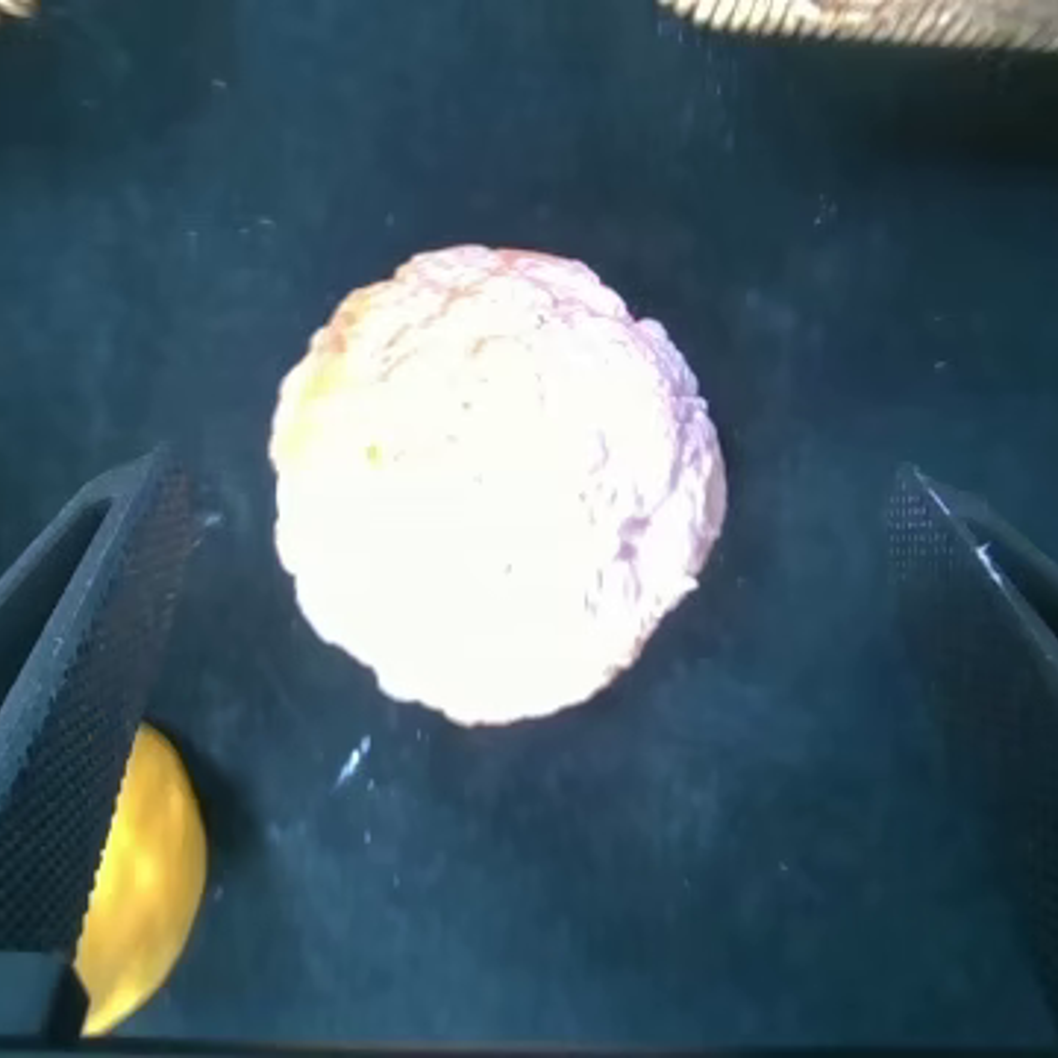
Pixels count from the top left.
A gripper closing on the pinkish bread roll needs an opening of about 6.7 centimetres.
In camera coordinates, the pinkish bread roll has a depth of 13.0 centimetres.
